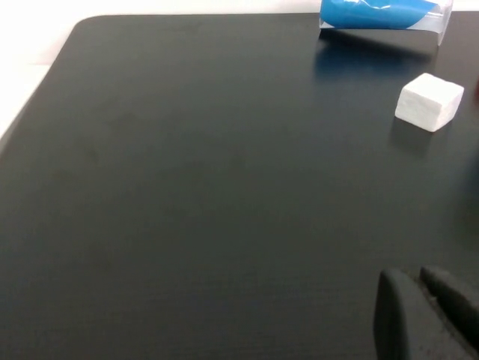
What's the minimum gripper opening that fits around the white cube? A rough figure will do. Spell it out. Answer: Five centimetres
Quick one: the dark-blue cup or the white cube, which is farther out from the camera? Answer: The dark-blue cup
